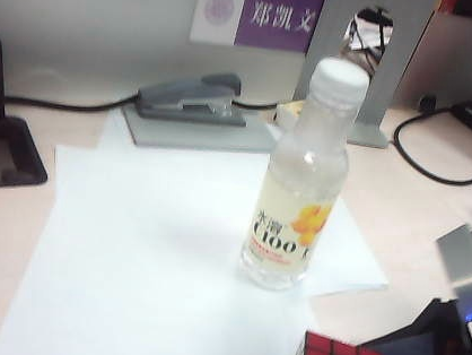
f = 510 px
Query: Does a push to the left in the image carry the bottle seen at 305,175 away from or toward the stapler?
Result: Toward.
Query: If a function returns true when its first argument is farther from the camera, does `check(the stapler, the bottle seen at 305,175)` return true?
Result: Yes.
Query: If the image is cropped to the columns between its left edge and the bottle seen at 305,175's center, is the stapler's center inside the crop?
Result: Yes.
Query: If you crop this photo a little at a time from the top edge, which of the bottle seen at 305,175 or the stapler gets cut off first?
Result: The stapler.
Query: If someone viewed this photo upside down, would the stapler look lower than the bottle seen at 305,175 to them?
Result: Yes.
